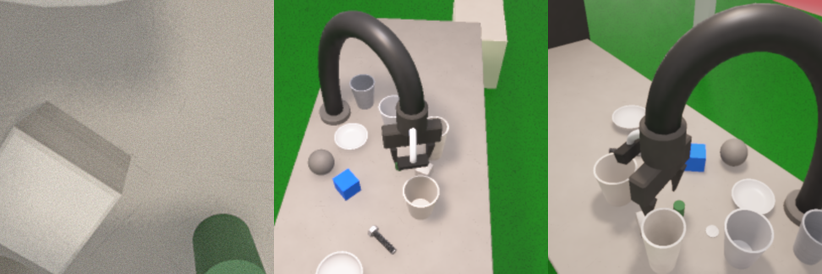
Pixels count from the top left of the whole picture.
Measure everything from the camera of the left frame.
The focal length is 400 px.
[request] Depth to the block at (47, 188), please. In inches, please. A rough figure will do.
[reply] It's roughly 5 inches from the lens.
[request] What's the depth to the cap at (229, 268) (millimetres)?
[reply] Estimated at 124 millimetres.
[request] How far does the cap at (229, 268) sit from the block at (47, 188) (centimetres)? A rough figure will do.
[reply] About 6 centimetres apart.
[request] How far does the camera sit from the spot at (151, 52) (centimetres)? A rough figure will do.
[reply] Depth: 14 centimetres.
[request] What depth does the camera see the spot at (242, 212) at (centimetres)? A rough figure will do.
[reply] The camera is 15 centimetres from the spot at (242, 212).
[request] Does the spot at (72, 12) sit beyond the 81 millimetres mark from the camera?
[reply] Yes.
